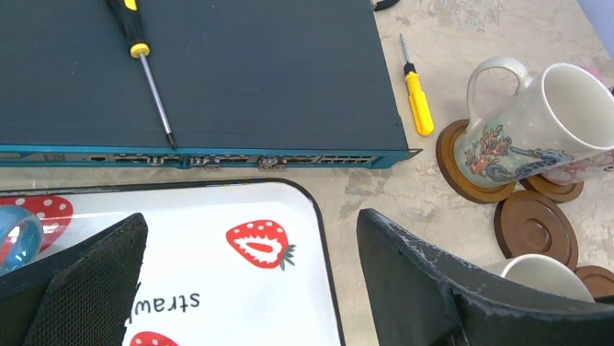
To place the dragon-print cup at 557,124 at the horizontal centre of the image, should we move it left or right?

Left.

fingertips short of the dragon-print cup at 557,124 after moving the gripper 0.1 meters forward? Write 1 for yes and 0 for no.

1

